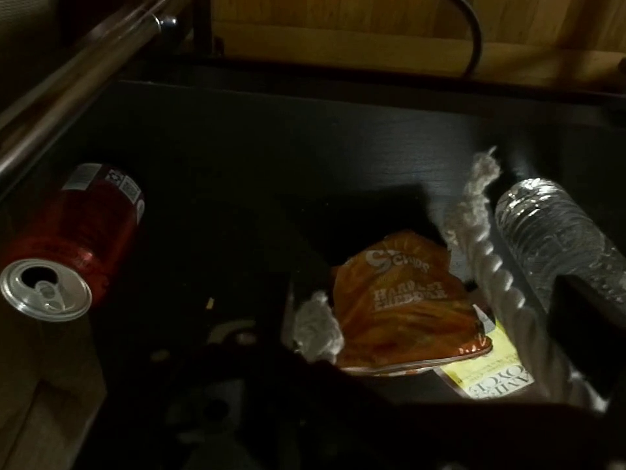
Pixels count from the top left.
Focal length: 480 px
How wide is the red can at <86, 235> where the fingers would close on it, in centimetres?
6.4 cm

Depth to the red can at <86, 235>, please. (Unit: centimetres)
31.2 cm

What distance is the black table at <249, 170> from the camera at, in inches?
15.6 in

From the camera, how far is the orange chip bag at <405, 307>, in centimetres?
37.8 cm

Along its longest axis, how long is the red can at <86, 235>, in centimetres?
12.4 cm

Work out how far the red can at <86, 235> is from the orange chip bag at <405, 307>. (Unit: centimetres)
23.5 cm

